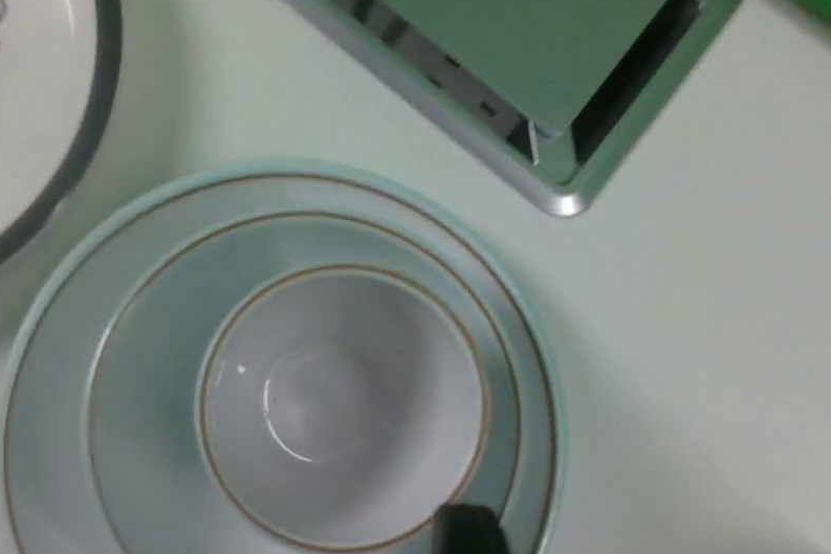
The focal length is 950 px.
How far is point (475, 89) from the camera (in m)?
0.334
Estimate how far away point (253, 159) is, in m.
0.301
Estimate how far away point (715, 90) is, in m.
0.356
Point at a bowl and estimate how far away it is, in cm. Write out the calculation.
Position in the image: (342, 404)
Endpoints: (343, 266), (343, 551)
Size in pixels = 551 − 266 = 285 px
Physical size ≈ 9.5 cm
Depth = focal length × physical size ÷ size in pixels = 950 × 9.5 ÷ 285 = 31.7 cm
